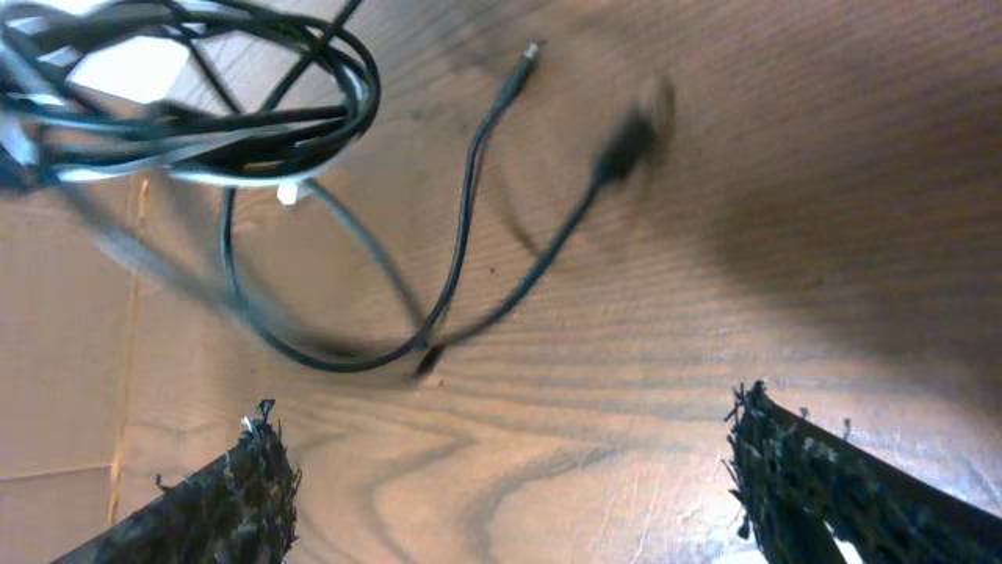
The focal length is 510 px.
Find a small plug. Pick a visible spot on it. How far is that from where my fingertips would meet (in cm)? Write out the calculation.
Where the fingertips would meet: at (495, 466), depth ~ 9.5 cm
Small plug: at (642, 135), depth ~ 19.6 cm
Forward = object depth - fingertip depth = 19.6 - 9.5 = 10.1 cm
Right of the fingertips ~ 5.7 cm
Down from the fingertips ~ -9.0 cm
Straight-line distance = sqrt(forward**2 + right**2 + down**2) = sqrt(10.1**2 + 5.7**2 + (-9.0)**2) = 14.7 cm
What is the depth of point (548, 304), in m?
0.22
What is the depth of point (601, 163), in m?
0.21
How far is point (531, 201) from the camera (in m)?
0.23
